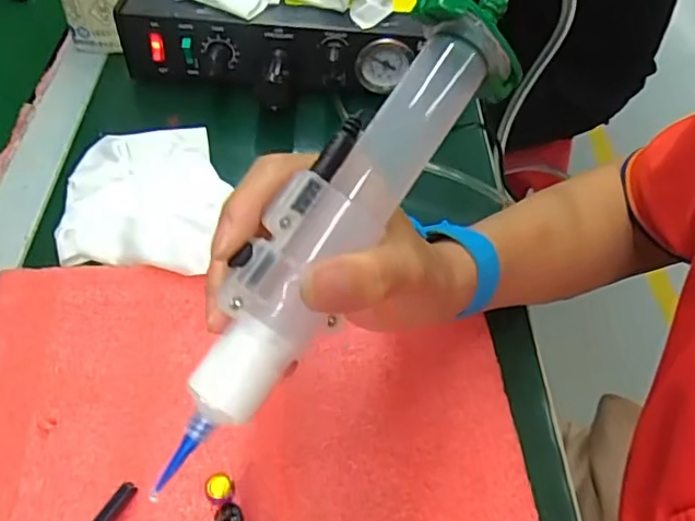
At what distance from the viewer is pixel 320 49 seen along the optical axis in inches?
17.29

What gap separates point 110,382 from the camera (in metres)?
0.314

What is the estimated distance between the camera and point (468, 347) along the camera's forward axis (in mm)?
335

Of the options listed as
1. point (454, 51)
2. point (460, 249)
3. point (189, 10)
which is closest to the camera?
point (454, 51)

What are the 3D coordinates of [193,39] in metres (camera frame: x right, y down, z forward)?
(-0.110, -0.157, 0.438)

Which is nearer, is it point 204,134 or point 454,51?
point 454,51

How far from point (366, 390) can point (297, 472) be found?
51 mm

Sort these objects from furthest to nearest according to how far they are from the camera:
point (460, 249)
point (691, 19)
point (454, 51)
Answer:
point (691, 19) → point (460, 249) → point (454, 51)

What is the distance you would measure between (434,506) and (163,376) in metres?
0.143

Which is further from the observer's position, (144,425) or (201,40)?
(201,40)

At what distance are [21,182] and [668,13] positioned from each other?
906 millimetres

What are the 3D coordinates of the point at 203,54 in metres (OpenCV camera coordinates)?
(-0.105, -0.150, 0.448)

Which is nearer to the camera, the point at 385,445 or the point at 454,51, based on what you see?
the point at 454,51

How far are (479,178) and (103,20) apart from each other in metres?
0.305

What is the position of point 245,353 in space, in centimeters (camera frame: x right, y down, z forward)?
(-3.3, 3.0, 20.4)

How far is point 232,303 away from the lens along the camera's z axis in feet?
0.669

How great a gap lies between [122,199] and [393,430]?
20.9cm

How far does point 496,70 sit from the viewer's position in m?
0.237

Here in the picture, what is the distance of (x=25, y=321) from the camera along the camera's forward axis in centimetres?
33.1

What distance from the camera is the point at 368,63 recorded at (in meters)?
0.455

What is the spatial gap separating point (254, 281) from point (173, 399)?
5.38 inches

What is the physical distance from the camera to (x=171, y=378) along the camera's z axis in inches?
12.49

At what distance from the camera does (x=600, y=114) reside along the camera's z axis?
942mm
